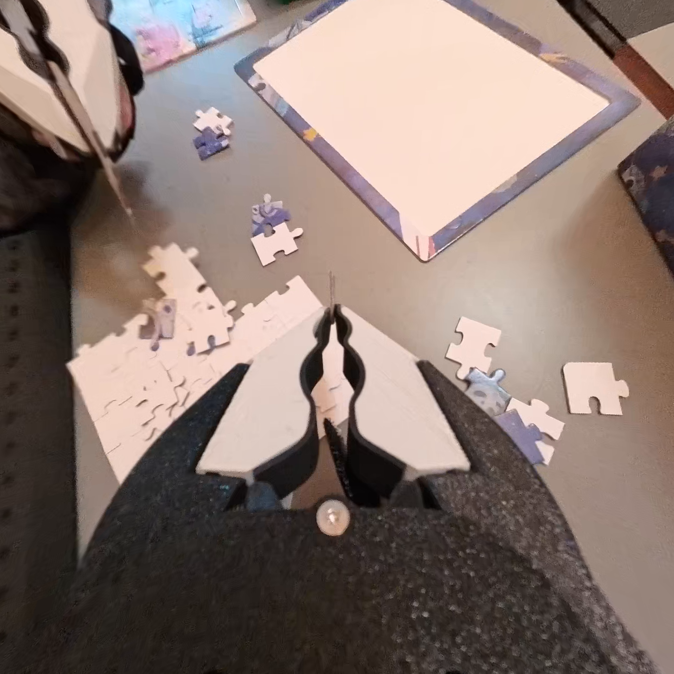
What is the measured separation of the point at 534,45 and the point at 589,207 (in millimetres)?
168

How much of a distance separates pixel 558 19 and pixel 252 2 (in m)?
0.317

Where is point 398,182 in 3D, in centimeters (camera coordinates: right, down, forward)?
(5.1, -12.7, 23.2)

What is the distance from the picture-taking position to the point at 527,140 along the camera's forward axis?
0.741ft

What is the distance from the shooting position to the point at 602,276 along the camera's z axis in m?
0.191

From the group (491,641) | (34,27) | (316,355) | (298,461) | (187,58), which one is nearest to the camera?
(491,641)

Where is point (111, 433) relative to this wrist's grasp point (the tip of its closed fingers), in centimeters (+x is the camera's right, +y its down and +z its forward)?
(-16.6, 8.6, 5.6)

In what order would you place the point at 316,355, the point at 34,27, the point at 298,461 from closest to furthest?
the point at 298,461 → the point at 316,355 → the point at 34,27

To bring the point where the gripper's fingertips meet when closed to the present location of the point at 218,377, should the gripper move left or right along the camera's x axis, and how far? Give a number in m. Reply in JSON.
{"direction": "left", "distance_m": 0.086}

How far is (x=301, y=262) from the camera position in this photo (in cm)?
22.6

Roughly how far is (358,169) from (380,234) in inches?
2.58

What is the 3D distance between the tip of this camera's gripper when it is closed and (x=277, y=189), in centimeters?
15.9

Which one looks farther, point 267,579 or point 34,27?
point 34,27

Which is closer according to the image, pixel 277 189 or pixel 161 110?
pixel 277 189

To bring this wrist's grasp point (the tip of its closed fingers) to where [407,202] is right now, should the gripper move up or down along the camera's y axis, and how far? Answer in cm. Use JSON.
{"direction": "up", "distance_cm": 9.2}

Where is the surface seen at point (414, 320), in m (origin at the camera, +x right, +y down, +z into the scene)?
(0.055, -0.012, 0.201)

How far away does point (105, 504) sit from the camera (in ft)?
0.639

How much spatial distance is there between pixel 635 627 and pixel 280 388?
0.219m

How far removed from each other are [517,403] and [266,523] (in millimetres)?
179

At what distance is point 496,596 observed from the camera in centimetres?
4.2

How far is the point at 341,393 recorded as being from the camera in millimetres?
194

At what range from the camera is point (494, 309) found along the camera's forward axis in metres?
0.195

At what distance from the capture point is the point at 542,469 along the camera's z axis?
0.166m

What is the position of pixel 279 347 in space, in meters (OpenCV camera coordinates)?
(-0.021, 0.004, 0.103)

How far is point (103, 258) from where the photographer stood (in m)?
0.254

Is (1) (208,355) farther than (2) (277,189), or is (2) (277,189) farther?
(2) (277,189)
